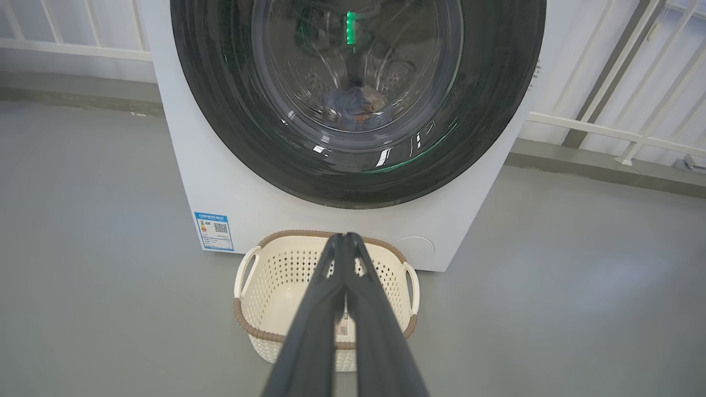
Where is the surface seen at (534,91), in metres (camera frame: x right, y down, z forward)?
(0.274, -0.153, 0.397)

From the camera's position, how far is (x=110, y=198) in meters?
0.694

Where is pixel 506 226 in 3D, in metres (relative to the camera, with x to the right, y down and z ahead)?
(0.502, 0.111, 0.868)

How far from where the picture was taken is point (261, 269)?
1.612ft

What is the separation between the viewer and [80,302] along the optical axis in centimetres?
47.6

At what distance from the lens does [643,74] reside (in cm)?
116.5

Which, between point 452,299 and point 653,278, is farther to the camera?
point 653,278

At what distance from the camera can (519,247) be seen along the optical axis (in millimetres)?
792

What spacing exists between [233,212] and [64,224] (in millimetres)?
448

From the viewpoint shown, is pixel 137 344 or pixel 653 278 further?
pixel 653 278

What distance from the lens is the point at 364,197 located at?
0.461 metres

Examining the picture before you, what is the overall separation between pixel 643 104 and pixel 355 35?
65.25 inches

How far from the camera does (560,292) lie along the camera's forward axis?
666 millimetres

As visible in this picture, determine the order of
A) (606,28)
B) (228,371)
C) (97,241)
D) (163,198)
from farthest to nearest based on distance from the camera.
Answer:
(606,28) → (163,198) → (97,241) → (228,371)

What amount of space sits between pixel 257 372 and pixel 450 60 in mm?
572

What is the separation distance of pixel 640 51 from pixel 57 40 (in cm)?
243.4

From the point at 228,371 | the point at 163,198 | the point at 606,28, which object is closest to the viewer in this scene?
the point at 228,371

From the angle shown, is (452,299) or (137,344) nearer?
(137,344)

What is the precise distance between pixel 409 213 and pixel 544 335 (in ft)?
1.306

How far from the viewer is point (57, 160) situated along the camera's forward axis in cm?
77.9

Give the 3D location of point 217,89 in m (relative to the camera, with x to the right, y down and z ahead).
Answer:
(-0.186, -0.143, 0.366)

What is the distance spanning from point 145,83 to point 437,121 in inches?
51.49

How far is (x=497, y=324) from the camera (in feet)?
1.865
